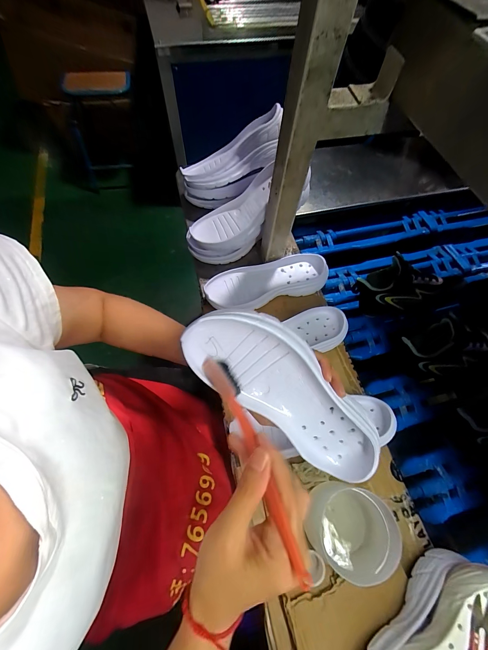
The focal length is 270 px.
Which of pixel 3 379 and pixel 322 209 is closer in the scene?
pixel 3 379

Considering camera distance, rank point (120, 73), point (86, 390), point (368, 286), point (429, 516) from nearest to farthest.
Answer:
point (86, 390) < point (429, 516) < point (368, 286) < point (120, 73)

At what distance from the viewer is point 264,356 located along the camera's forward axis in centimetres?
26.4

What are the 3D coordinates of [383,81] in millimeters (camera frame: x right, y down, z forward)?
(164, -285, 310)

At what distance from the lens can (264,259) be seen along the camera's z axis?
0.554 metres

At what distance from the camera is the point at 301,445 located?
284 millimetres

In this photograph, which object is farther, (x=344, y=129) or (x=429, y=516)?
(x=429, y=516)

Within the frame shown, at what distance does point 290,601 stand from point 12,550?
335 millimetres

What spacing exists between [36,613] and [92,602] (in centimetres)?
4.6

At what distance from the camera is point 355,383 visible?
469 millimetres

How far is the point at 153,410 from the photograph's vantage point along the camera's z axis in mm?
447

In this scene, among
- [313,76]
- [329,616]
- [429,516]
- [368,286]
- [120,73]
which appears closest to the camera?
[313,76]

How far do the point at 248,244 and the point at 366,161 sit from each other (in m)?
0.465

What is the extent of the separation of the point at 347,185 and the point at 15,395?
78.3cm

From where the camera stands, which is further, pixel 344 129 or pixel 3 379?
pixel 344 129

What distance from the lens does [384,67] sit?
30.7 centimetres

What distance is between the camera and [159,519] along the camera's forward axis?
392 millimetres

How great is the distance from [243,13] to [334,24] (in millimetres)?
1235

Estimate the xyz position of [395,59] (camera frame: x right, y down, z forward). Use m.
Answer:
(0.167, -0.293, 0.292)

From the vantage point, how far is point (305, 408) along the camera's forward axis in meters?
0.285

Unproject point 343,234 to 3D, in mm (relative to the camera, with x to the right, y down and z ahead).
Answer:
(258, -233, 685)

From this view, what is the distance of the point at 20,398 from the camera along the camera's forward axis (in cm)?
19.5

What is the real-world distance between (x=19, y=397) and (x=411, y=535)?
51.0 cm
